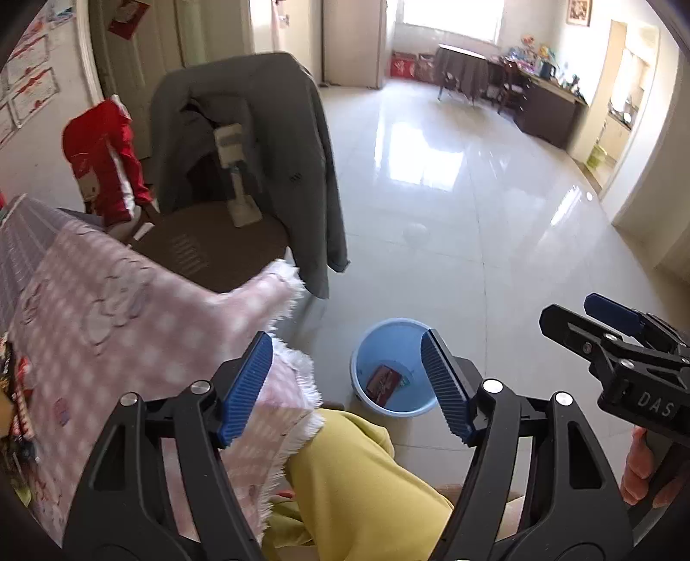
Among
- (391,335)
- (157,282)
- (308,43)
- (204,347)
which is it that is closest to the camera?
(204,347)

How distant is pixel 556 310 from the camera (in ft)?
0.360

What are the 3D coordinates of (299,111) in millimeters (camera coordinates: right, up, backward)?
(-84, 273, -409)

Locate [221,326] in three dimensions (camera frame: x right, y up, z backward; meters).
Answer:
(-0.074, -0.035, -0.142)

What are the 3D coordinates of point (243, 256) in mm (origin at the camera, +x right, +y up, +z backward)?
(-229, 22, -560)

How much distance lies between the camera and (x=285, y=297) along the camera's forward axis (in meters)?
0.218

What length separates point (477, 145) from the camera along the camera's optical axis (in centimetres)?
187.8

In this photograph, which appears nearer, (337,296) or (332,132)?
(337,296)

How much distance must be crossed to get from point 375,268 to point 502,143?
199.4 cm

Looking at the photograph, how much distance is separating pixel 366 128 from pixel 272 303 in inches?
81.07

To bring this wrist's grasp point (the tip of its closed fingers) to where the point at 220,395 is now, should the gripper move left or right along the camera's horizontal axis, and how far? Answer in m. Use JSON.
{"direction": "left", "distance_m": 0.039}

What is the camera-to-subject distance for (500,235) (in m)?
1.226

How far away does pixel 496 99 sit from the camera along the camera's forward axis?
2.822m

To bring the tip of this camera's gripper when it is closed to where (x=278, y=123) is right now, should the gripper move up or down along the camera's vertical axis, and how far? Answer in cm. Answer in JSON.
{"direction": "up", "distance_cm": 30.3}

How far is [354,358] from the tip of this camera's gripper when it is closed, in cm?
49.1

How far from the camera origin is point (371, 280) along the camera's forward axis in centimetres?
103.5

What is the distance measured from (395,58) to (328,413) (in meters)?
4.234

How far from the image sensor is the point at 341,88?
8.725 ft

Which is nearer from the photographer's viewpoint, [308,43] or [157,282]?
[157,282]

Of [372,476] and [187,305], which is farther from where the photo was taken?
[372,476]

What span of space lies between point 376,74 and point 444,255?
2660 millimetres

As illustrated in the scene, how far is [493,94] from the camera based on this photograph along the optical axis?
2.800 metres

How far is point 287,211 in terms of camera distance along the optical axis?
587 millimetres

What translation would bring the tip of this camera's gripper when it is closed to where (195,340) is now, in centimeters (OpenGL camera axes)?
(-8.8, -0.8, -0.2)

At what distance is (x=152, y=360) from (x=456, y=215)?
1.405 meters

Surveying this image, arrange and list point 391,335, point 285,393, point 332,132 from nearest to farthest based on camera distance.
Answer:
point 285,393
point 391,335
point 332,132

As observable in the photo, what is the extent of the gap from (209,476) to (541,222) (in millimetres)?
1814
